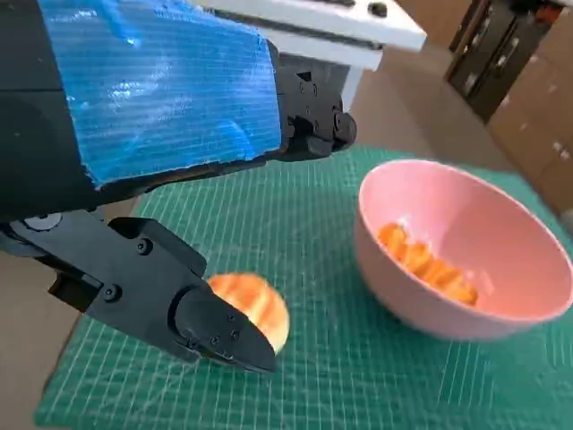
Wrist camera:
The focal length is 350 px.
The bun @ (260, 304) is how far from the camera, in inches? 10.7 in.
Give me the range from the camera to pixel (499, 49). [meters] 2.455 m.
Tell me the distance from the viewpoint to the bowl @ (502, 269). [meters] 0.343 m.
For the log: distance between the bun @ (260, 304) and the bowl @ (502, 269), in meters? 0.245 m.
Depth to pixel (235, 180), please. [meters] 0.438 m.
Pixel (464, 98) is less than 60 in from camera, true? Nope.
